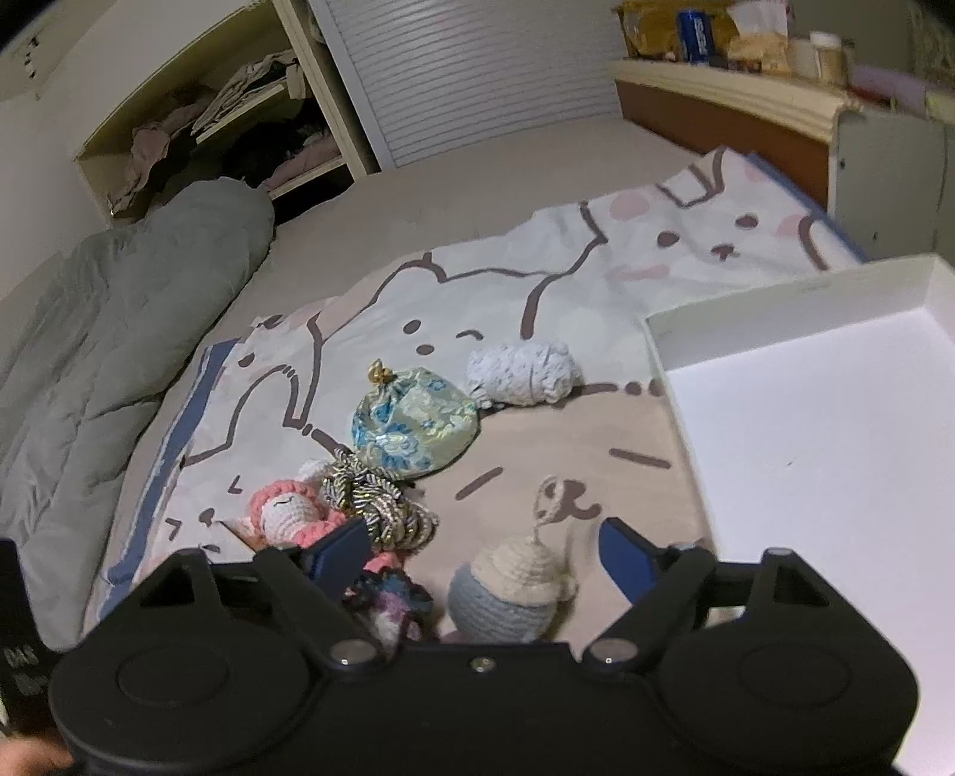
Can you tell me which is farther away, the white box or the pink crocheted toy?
pink crocheted toy

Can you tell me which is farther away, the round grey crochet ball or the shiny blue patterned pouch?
shiny blue patterned pouch

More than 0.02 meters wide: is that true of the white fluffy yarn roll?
Yes

